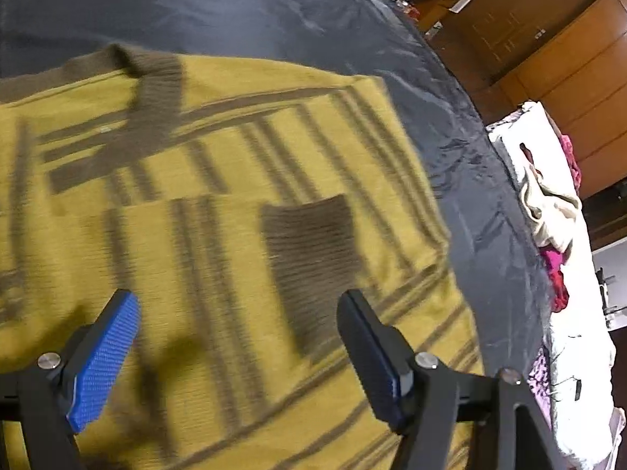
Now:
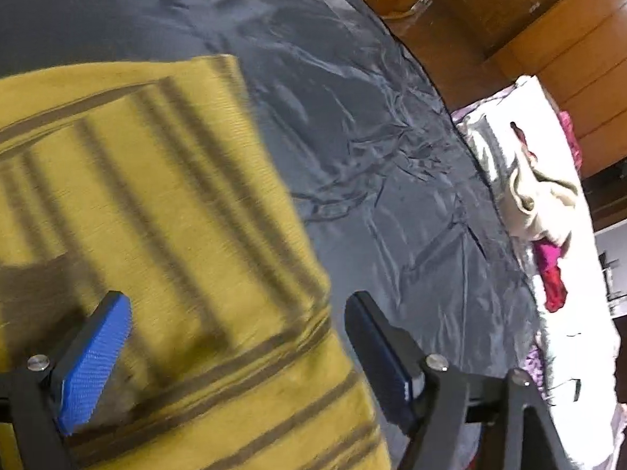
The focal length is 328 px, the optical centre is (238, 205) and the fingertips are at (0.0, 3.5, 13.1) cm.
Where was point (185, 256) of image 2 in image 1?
[382, 209]
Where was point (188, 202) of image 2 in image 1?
[380, 173]
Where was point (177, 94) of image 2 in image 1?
[361, 100]
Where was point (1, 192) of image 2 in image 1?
[249, 150]
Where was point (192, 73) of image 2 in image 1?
[364, 87]
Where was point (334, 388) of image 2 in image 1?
[455, 309]
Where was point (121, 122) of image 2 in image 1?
[328, 112]
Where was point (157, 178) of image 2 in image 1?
[358, 155]
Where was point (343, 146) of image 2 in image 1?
[434, 150]
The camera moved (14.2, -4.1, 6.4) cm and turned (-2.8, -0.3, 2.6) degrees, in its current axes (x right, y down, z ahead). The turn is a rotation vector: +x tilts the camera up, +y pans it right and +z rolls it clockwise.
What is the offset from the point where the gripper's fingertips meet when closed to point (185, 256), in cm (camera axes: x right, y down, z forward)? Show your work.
Same point in image 1: (382, 209)
Lens distortion: too large to triangulate
Depth: about 17.1 cm
Right of the camera = (x - centre x) * depth / focal length = (185 - 238) * 17.1 / 328 = -2.8 cm
Down from the camera = (y - centre y) * depth / focal length = (256 - 205) * 17.1 / 328 = 2.7 cm
Offset = (right, down, depth) - fingertips = (-2.8, 2.7, 17.1) - (0.0, 3.5, 13.1) = (-2.8, -0.8, 4.0) cm
Between the fingers? no
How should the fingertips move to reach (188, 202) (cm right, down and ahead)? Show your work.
Same point in image 1: (380, 173)
Lens distortion: too large to triangulate
Depth: about 17.9 cm
Right of the camera = (x - centre x) * depth / focal length = (188 - 238) * 17.9 / 328 = -2.7 cm
Down from the camera = (y - centre y) * depth / focal length = (202 - 205) * 17.9 / 328 = -0.2 cm
Offset = (right, down, depth) - fingertips = (-2.7, -0.2, 17.9) - (0.0, 3.5, 13.1) = (-2.7, -3.7, 4.8) cm
Between the fingers? no
